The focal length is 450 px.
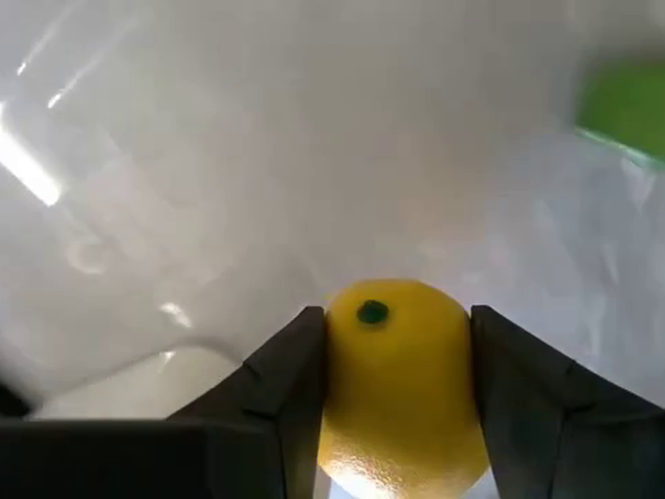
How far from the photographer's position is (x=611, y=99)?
0.328 ft

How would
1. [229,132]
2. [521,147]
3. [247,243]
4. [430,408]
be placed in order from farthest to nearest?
[247,243] → [229,132] → [521,147] → [430,408]

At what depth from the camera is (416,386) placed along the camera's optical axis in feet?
0.282

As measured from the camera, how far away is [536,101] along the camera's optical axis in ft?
0.394

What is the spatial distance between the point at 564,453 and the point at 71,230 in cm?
20.8

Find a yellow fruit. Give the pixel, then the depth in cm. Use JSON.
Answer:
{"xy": [398, 363], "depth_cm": 8.7}

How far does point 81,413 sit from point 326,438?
19.6 cm

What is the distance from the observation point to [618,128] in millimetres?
101

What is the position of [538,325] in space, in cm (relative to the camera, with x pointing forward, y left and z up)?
(16.1, -7.6, -2.8)

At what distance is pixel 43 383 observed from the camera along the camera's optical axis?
291mm

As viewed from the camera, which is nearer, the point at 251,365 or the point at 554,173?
the point at 251,365

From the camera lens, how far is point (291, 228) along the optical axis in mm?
168

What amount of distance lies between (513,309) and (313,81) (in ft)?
0.345

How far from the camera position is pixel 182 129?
0.158 metres

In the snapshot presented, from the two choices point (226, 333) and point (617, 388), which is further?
point (226, 333)

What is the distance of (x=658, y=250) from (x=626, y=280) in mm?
14

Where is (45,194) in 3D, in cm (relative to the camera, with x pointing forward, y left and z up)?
(19.4, 12.1, 2.3)

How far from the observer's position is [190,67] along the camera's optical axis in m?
0.144
